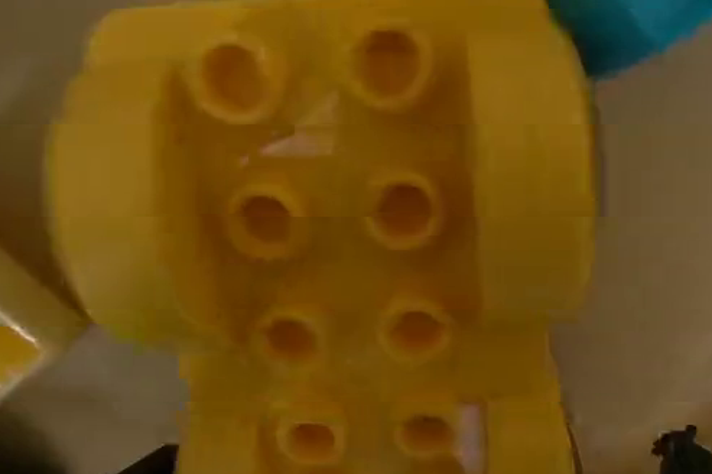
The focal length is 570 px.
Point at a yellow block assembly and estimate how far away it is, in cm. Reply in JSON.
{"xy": [325, 191], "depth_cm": 6.4}
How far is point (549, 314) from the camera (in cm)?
6.6
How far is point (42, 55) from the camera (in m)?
0.080
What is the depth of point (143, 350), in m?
0.101
